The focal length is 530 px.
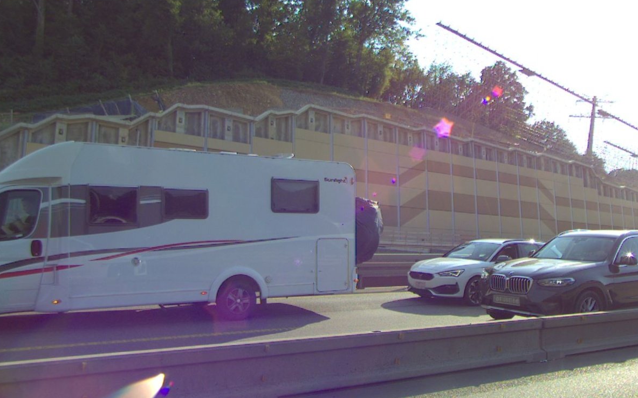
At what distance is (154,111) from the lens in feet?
160

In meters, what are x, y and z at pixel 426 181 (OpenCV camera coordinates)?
(13.74, -2.08, 68.04)

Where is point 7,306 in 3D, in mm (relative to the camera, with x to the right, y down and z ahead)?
(-4322, 1436, 7358)

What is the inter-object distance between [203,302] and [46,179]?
9.48 ft

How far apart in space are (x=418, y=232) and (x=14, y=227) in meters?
55.0

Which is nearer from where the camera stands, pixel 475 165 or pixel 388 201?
pixel 388 201

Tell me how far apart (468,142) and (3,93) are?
59.7m

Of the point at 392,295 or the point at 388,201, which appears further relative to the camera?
the point at 388,201

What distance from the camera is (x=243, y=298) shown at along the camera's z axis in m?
8.95

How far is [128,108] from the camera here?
52402mm

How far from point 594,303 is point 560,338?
83.1 inches

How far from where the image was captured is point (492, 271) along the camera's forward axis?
31.4 ft

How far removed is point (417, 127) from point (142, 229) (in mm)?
63721

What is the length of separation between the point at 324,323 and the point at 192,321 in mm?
2110

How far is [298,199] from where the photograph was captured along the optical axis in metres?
9.65

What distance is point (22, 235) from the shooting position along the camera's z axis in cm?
746

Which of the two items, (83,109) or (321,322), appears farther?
(83,109)

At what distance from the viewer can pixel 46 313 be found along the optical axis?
875 cm

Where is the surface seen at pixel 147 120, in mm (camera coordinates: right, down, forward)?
(-15508, -6759, 48793)

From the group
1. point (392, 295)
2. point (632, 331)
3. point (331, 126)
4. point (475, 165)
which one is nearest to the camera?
point (632, 331)

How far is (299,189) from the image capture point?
964 centimetres

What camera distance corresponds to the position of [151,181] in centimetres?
826

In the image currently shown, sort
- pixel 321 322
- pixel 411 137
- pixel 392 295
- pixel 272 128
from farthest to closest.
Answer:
pixel 411 137 > pixel 272 128 > pixel 392 295 > pixel 321 322
